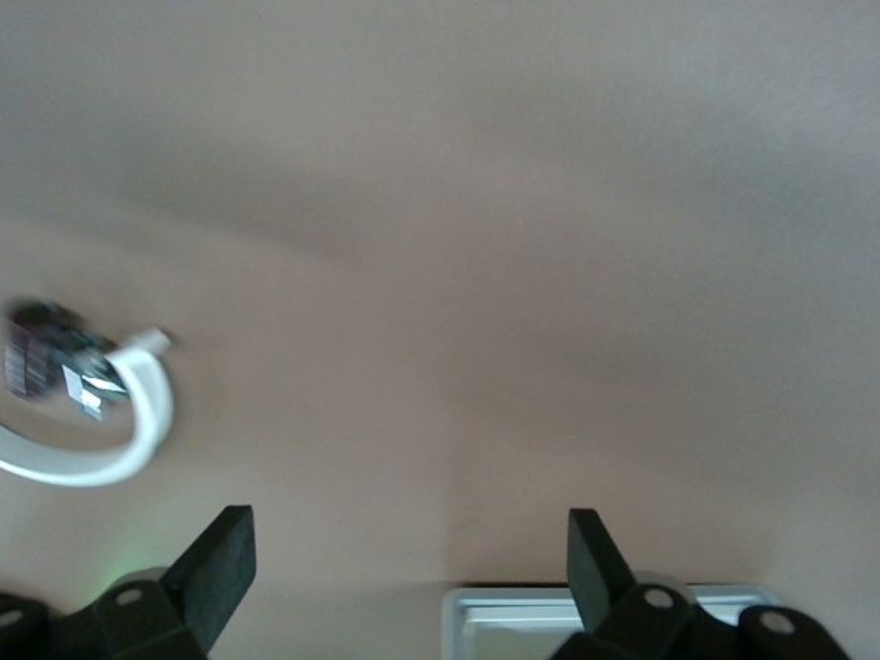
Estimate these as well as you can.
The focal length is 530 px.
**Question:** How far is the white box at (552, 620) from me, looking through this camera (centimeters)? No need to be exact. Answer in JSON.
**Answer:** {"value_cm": 46}

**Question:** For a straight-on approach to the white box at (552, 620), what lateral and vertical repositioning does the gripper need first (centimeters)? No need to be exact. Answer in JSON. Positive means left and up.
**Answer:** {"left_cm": -10, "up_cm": -21}

